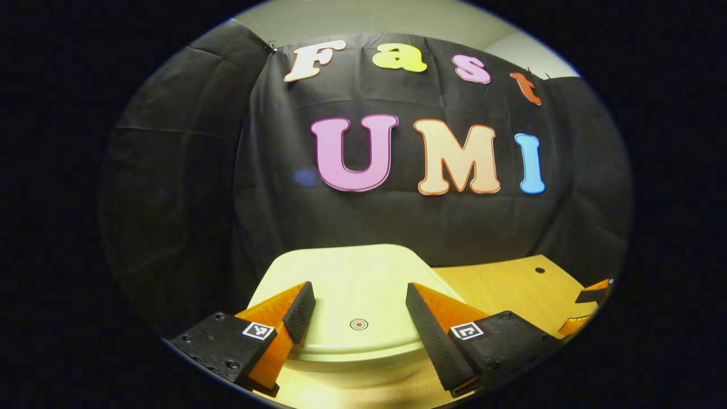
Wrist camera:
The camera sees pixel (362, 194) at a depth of 64 cm.
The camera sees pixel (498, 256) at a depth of 64 cm.
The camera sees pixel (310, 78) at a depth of 55 cm.
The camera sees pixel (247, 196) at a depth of 67 cm.
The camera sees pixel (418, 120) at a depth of 55 cm.
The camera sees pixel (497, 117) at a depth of 50 cm.
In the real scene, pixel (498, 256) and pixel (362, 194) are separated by 70 cm, point to point.
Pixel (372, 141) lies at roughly 59 cm from the camera.
